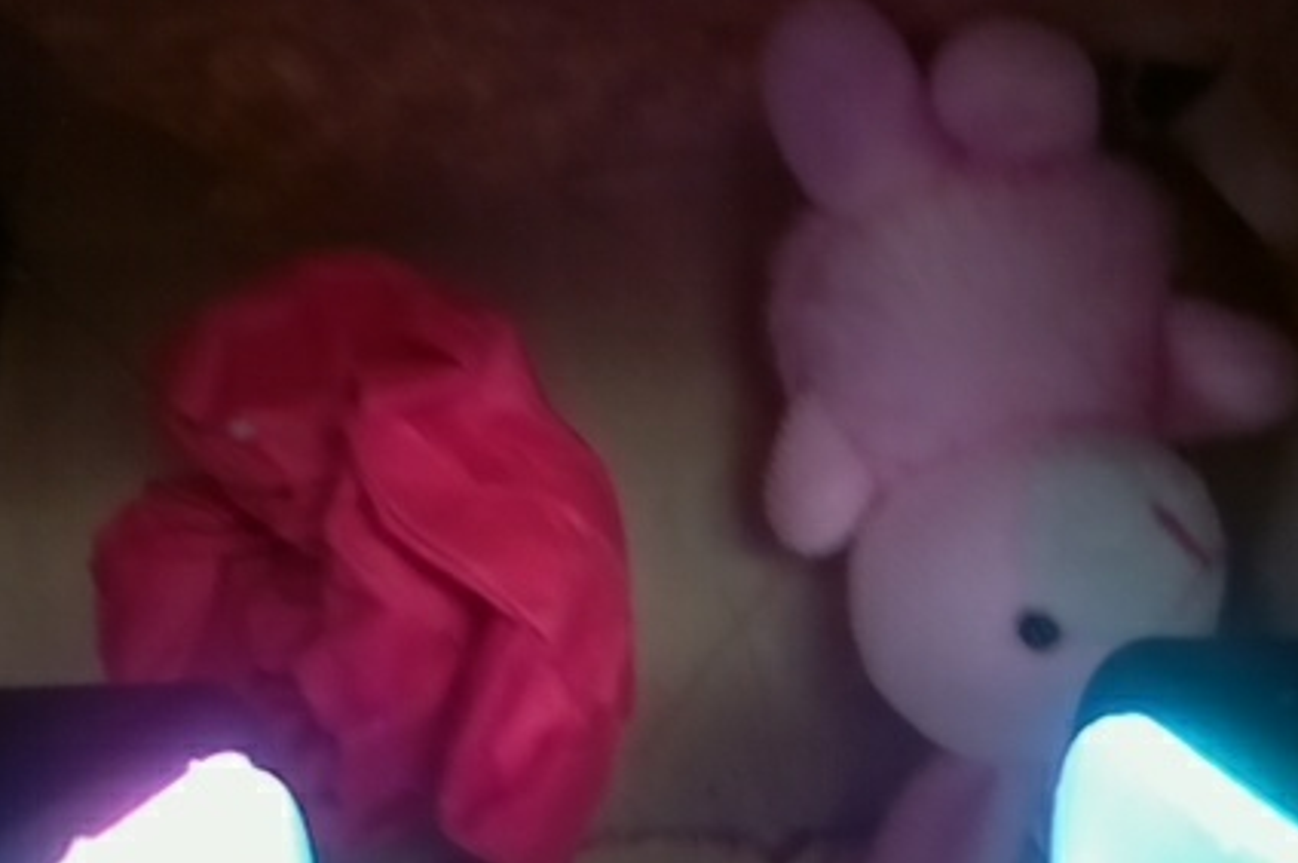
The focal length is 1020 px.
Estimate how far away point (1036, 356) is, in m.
0.107
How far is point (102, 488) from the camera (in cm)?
13.3
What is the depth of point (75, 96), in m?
0.120
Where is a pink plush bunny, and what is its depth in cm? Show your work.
Pixel: (996, 362)
Opposite edges: (766, 502), (1207, 499)
Span in pixels = sqrt((1207 - 766)^2 + (502 - 499)^2) = 441 px
Physical span ≈ 4.6 cm
Distance from the camera = focal length * physical span / span in pixels = 1020 * 4.6 / 441 = 10.6 cm
